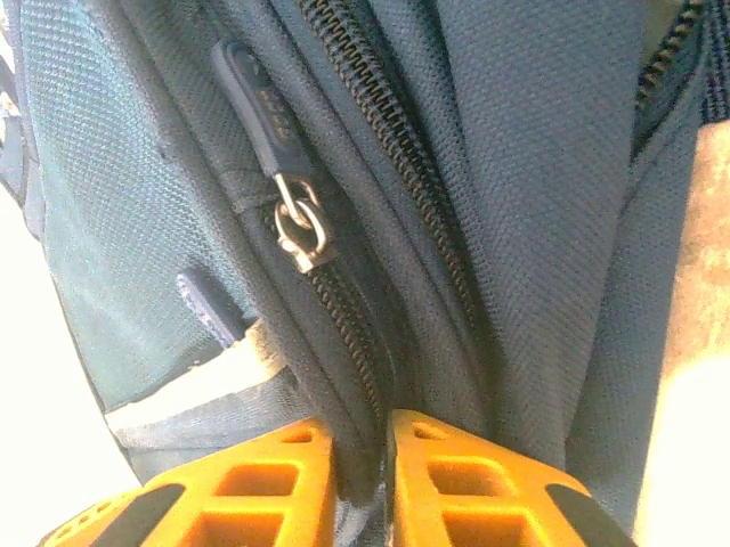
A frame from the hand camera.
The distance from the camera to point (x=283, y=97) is 75mm.
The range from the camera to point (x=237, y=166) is 74mm.
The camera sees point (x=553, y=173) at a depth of 68mm.
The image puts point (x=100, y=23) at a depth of 67mm.
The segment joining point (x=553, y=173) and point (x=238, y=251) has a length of 51mm.
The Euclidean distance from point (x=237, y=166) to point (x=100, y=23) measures 28mm.
